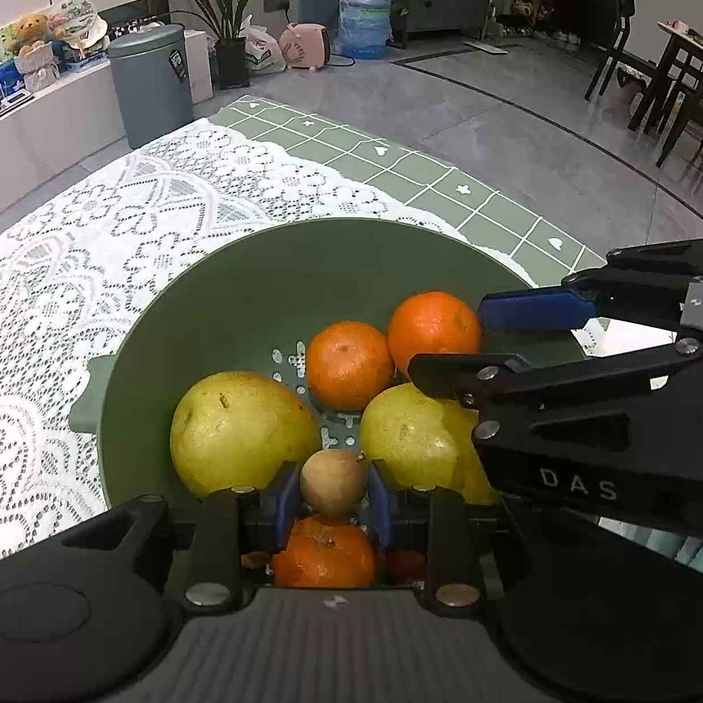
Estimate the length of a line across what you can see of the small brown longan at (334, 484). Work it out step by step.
Real size ≈ 2.5 cm
Edge pixels: (334, 449), (334, 518)
Size in the image = 518 − 449 = 69 px
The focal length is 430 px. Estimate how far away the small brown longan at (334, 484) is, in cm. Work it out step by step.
Distance = focal length × real size ÷ size in the image = 430 × 2.5 ÷ 69 = 15.6 cm
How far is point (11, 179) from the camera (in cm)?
98.4
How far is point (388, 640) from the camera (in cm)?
5.0
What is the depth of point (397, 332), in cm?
19.9
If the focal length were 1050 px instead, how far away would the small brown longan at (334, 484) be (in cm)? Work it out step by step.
Distance = focal length × real size ÷ size in the image = 1050 × 2.5 ÷ 69 = 38.0 cm
